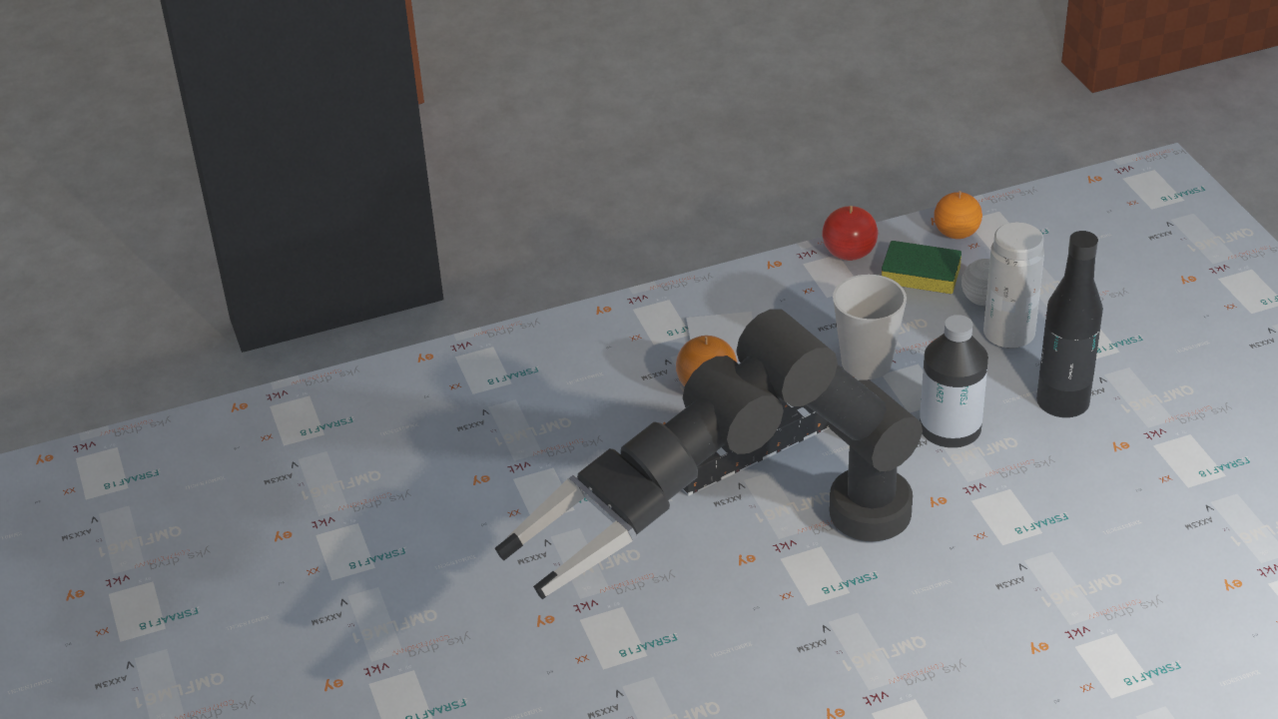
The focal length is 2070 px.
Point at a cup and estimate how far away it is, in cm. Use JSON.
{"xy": [868, 324], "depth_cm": 233.0}
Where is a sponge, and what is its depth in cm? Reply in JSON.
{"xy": [922, 267], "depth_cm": 251.1}
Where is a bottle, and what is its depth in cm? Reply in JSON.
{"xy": [1071, 334], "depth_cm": 225.8}
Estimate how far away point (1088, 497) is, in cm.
224.1
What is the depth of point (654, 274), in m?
3.786
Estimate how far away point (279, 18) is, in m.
3.278
